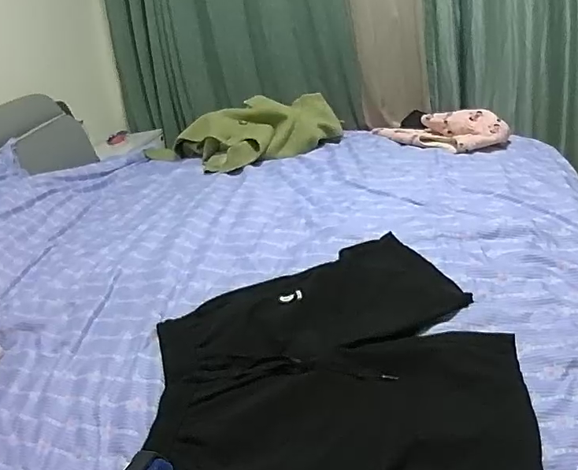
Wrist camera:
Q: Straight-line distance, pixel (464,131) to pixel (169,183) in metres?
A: 0.96 metres
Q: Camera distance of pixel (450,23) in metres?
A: 2.06 metres
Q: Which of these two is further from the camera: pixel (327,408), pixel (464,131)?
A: Pixel (464,131)
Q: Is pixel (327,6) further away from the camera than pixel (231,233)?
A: Yes
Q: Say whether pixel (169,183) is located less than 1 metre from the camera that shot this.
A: No
